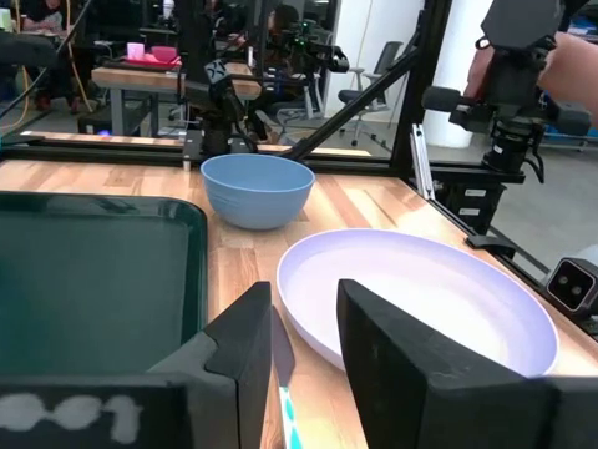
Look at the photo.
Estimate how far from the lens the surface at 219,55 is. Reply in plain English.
Its depth is about 646 millimeters.
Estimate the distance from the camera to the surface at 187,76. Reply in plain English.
Looks like 634 millimeters.
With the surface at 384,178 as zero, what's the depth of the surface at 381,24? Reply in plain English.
The surface at 381,24 sits 3367 millimeters further back.
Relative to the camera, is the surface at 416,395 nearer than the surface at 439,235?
Yes
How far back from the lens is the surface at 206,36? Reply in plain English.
It's roughly 605 millimeters from the lens.
